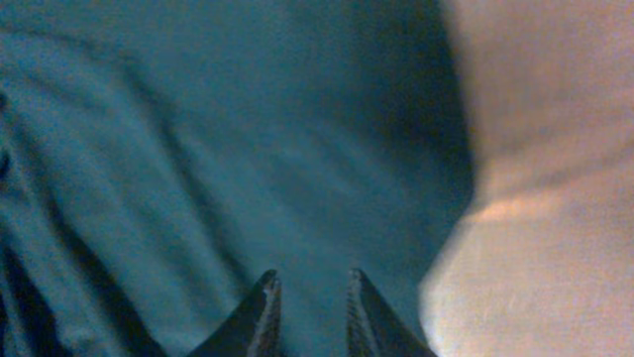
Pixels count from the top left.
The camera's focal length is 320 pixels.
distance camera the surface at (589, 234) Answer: The camera is separated from the surface at (589, 234) by 176 millimetres.
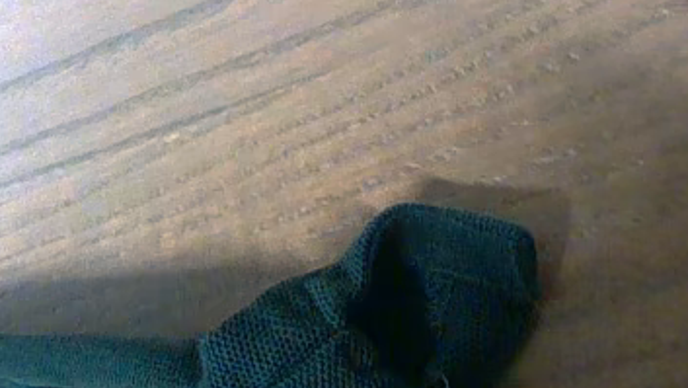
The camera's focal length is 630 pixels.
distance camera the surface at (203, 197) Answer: The camera is separated from the surface at (203, 197) by 141 millimetres.
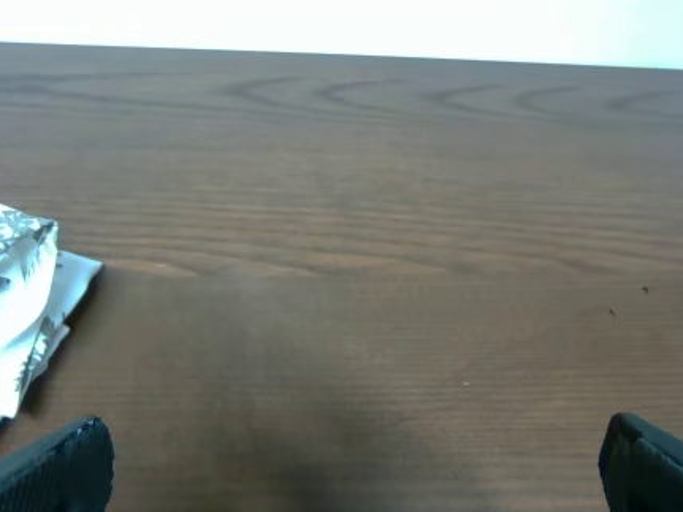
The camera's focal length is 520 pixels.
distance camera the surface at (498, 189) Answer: The camera is separated from the surface at (498, 189) by 411 millimetres.
